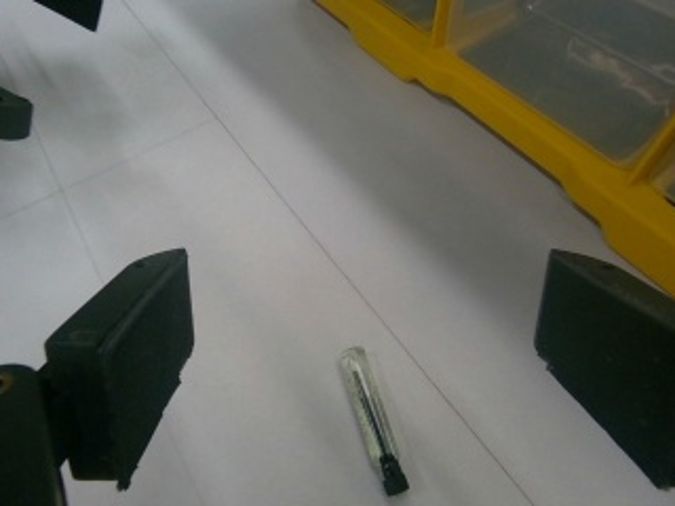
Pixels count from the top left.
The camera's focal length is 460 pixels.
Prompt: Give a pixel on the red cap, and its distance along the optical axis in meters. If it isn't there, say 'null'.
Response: null

